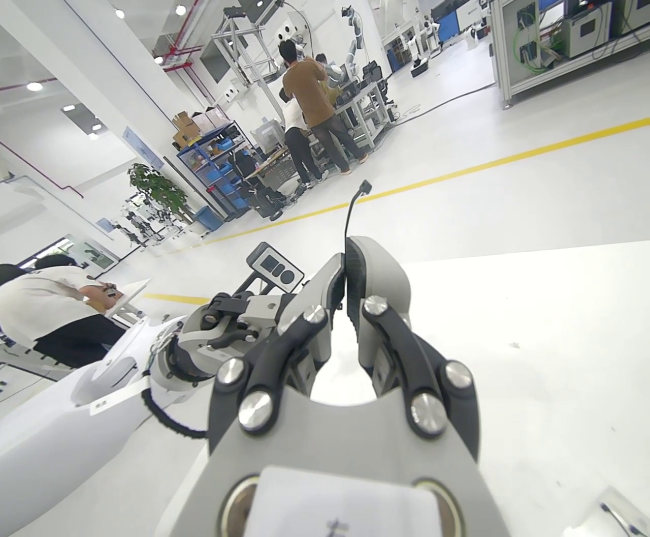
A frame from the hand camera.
> How far is the surface at x=536, y=148 from where the picture was taken? Report lengths in feet.
5.5
> Could you figure out which of the surface at x=326, y=73 and the surface at x=552, y=167 is farther away?
surface at x=326, y=73
> How far is the surface at x=208, y=186 to the surface at x=536, y=148? Report lengths in feet.
16.6
> Is the surface at x=453, y=118 further away from the camera than the surface at x=208, y=186? Yes or no?
No.
> Estimate the camera's range to the surface at x=176, y=131. Report lengths in feet.
13.4
